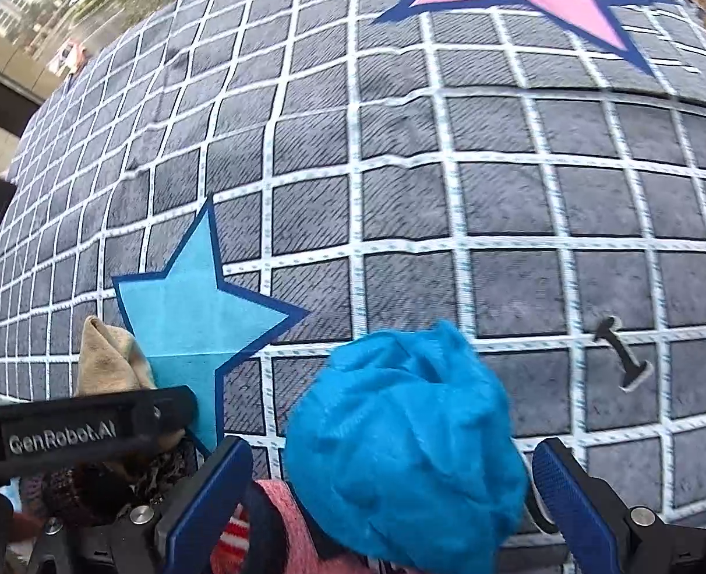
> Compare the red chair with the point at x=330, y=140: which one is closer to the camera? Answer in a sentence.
This photo doesn't show any red chair.
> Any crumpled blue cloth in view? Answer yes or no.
Yes
